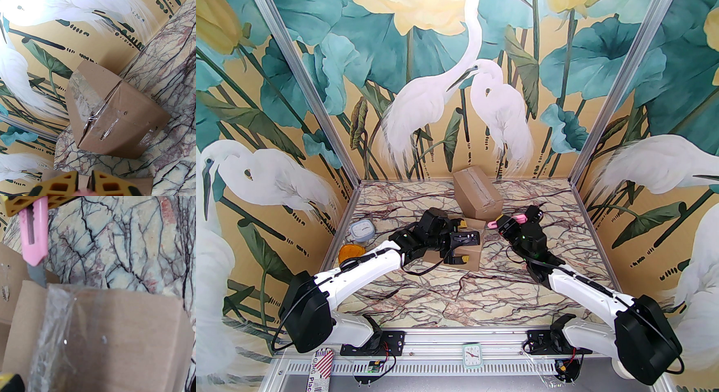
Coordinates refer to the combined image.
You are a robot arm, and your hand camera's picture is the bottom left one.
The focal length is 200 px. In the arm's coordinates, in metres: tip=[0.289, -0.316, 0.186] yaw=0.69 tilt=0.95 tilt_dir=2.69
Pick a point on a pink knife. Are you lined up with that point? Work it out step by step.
Pink knife: pixel (33, 235)
Spot straight below the gripper: (164, 366)
Gap right in the picture ≈ -0.048 m
Gap up in the picture ≈ 0.098 m
Picture right, in the arm's axes = (cos(yaw), sin(yaw)) = (cos(0.69), sin(0.69)) = (0.771, 0.637)
Picture up, in the arm's axes = (-sin(yaw), cos(yaw)) = (-0.637, 0.771)
Move = gap right × picture right + gap up × picture up = -0.048 × (0.771, 0.637) + 0.098 × (-0.637, 0.771) = (-0.099, 0.045) m
Goal = tip + move = (0.289, -0.316) + (-0.099, 0.045) = (0.190, -0.271) m
Distance to move = √((-0.099)² + 0.045²) = 0.109 m
Lined up (within 0.02 m)? 0.109 ≥ 0.02, so no
